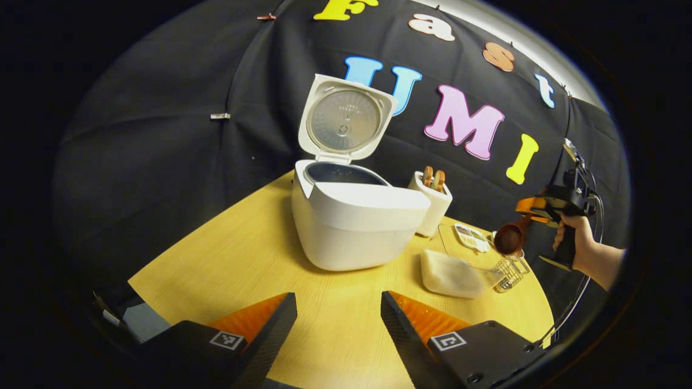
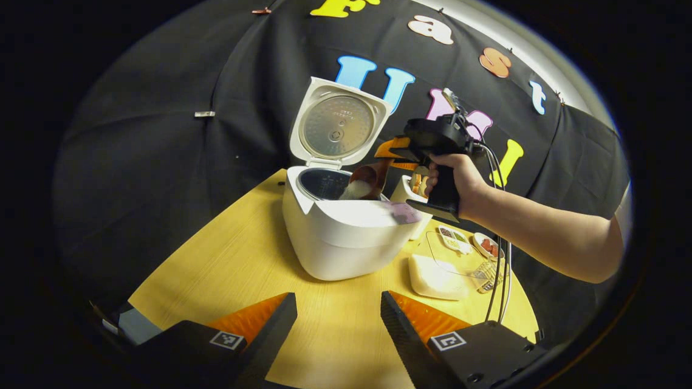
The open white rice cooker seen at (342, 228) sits 0.269 m from the camera.
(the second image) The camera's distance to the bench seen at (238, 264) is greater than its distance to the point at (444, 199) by 0.063 m.
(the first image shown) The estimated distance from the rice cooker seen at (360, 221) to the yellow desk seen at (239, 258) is 0.245 m.
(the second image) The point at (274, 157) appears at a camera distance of 0.788 m.
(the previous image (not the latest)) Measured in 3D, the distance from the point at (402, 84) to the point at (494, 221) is 0.847 m.
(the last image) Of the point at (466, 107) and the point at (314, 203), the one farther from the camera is the point at (466, 107).
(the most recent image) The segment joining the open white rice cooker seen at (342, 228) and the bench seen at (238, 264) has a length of 0.238 m.
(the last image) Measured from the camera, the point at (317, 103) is 0.398 m away.
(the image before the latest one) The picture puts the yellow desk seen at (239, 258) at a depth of 0.310 m.
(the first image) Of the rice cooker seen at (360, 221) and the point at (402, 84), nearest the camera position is the rice cooker seen at (360, 221).
